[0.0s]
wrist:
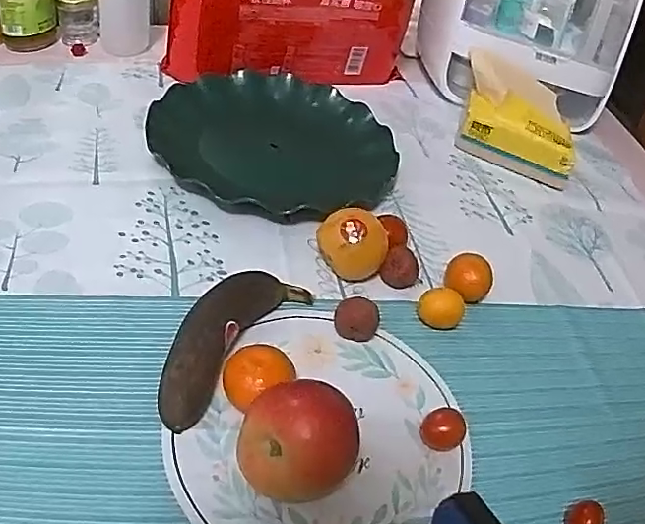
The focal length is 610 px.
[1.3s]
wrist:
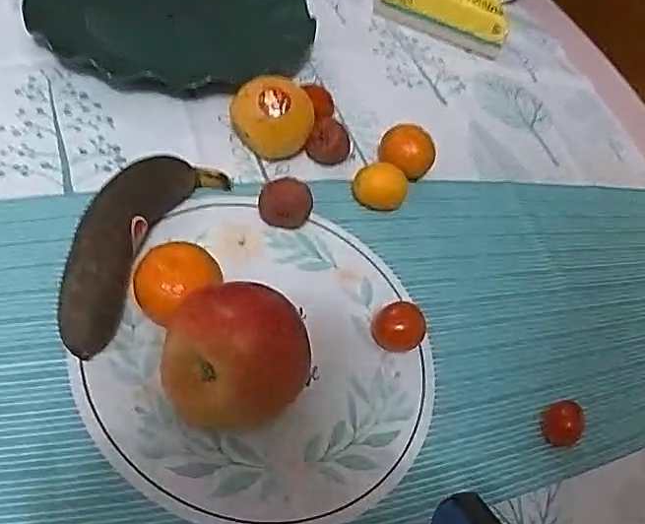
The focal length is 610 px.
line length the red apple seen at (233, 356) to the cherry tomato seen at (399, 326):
12 centimetres
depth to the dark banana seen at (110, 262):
29 centimetres
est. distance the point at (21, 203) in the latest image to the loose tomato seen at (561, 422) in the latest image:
35 centimetres
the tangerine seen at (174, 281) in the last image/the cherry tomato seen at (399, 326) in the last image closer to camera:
the tangerine
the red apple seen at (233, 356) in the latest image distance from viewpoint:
25 centimetres
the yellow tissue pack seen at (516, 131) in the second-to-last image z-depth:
64 centimetres
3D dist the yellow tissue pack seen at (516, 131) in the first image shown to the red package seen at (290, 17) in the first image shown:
27 centimetres
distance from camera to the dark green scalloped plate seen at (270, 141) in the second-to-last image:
59 centimetres
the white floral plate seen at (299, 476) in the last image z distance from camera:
29 centimetres
